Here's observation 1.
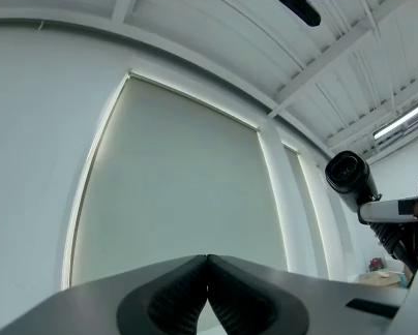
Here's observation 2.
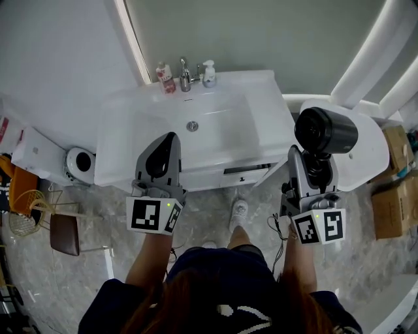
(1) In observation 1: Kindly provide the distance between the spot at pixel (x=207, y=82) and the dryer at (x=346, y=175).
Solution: 1.67 m
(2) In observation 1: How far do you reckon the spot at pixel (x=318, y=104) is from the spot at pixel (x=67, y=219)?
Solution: 3.12 m
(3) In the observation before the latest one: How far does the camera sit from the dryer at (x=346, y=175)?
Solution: 0.19 m
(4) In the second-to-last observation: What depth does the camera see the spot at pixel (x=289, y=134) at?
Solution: 2.19 m
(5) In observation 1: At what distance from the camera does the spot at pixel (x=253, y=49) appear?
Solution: 1.47 m
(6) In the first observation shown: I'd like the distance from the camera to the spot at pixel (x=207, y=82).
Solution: 1.57 m
